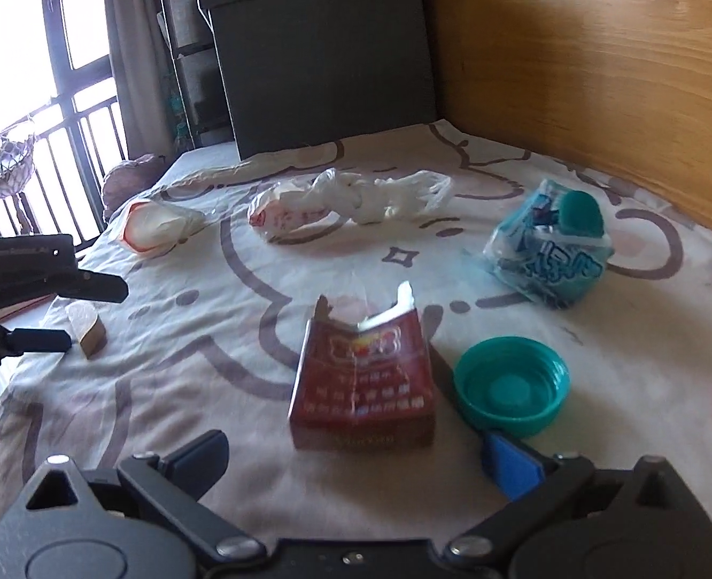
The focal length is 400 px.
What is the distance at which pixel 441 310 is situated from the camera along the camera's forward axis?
0.746 feet

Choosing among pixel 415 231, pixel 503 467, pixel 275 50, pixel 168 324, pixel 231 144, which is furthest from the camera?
pixel 231 144

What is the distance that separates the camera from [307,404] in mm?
137

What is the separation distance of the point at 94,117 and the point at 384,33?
181.9cm

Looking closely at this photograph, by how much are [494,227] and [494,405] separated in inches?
7.93

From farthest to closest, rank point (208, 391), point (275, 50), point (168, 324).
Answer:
1. point (275, 50)
2. point (168, 324)
3. point (208, 391)

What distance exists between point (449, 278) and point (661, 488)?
20.0 cm

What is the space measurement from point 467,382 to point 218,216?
0.387 metres

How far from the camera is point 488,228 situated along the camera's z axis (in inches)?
12.37

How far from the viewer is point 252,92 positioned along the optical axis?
566 millimetres

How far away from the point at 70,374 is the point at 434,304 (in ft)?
0.826

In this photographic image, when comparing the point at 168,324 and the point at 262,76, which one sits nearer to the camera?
the point at 168,324

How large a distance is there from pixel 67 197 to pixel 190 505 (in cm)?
237.7

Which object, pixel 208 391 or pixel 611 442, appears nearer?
pixel 611 442

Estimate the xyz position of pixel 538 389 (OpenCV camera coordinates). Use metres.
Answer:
(0.075, 0.039, 0.147)

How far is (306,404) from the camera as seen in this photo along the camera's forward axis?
0.137 metres

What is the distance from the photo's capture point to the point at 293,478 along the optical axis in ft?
0.473

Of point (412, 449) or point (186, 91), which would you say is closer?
point (412, 449)

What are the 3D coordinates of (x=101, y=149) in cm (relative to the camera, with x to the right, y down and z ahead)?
(-133.2, -78.4, 170.4)

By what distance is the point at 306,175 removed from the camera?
1.765 feet

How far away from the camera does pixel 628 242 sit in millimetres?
259

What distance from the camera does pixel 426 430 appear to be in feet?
0.463

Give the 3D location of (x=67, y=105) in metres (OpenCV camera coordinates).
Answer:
(-1.509, -1.029, 1.531)
